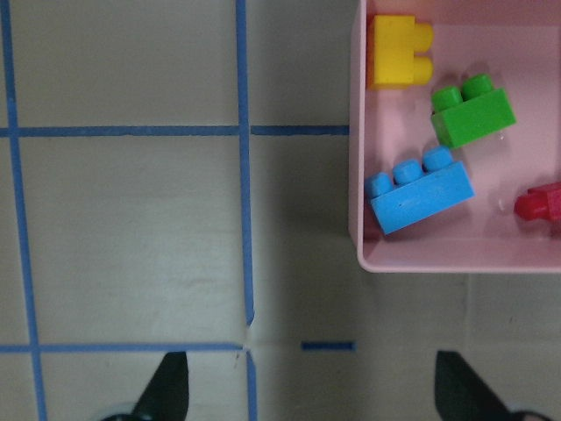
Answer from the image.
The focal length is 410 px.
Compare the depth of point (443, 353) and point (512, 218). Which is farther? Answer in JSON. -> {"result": "point (512, 218)"}
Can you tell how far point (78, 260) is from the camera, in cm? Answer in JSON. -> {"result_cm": 43.9}
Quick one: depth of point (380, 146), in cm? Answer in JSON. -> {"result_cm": 42.0}
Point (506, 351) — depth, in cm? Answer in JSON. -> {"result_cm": 44.8}
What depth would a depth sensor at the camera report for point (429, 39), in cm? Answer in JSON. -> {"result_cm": 39.3}
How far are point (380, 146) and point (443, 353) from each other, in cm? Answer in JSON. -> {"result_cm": 30.8}
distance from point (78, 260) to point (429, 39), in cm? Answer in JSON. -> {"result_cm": 42.6}
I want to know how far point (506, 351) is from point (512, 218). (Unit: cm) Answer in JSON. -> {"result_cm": 14.8}
